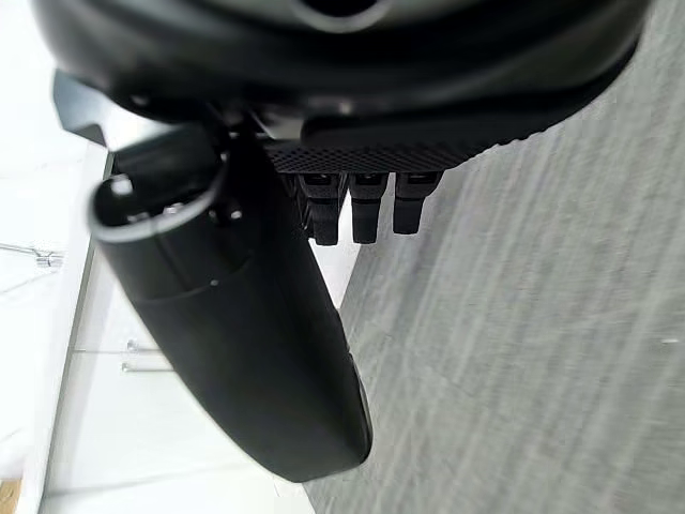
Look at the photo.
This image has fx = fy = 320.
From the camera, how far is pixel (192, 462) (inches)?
Around 38.8 inches.
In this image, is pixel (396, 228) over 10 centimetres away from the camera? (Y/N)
Y.
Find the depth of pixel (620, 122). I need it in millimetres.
Around 585 millimetres.
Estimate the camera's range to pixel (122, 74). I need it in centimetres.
Around 4.3 centimetres.
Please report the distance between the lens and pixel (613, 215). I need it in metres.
Around 0.567 metres.
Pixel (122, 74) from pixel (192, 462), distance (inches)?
Around 48.0 inches.
